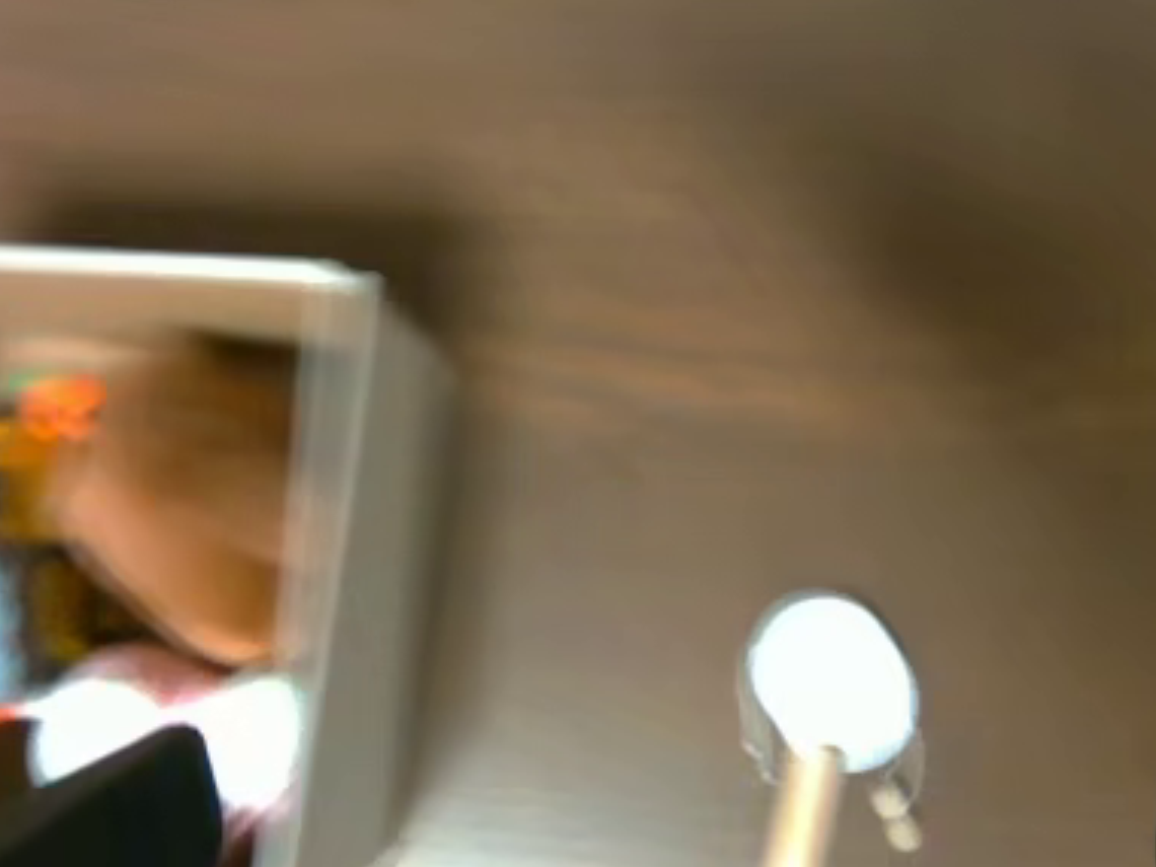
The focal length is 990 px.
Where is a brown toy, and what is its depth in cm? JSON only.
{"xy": [165, 491], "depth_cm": 27.6}
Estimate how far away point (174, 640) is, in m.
0.318
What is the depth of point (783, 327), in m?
0.373
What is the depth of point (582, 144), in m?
0.386
